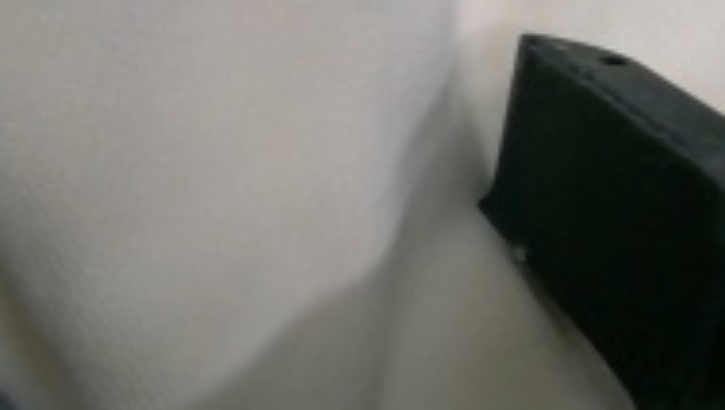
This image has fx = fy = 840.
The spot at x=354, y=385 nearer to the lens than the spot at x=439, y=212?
Yes.

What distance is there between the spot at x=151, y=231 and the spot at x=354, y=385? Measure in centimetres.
About 2 centimeters.

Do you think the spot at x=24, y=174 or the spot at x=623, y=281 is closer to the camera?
The spot at x=24, y=174.

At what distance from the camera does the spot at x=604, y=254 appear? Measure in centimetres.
About 9 centimeters.

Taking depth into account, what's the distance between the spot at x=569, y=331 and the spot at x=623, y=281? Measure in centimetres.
About 1 centimeter.

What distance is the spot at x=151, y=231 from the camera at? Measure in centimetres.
About 6 centimeters.

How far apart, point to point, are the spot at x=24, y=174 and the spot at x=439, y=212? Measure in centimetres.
About 5 centimeters.

